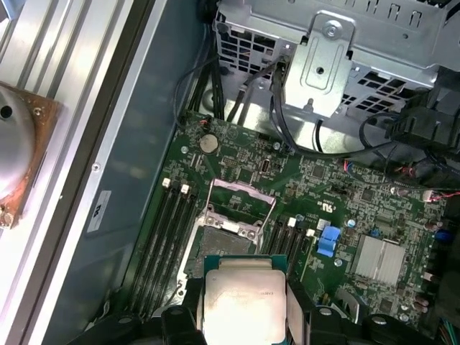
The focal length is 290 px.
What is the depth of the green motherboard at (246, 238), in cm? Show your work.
Actual span ≈ 29.8 cm
Opposite edges: (149, 206), (416, 294)
Span in pixels = √((416 - 149)² + (294 - 206)²) = 281 px
Distance = focal length × actual span / span in pixels = 290 × 29.8 / 281 = 30.8 cm
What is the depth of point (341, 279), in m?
0.300
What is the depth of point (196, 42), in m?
0.292
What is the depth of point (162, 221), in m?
0.304
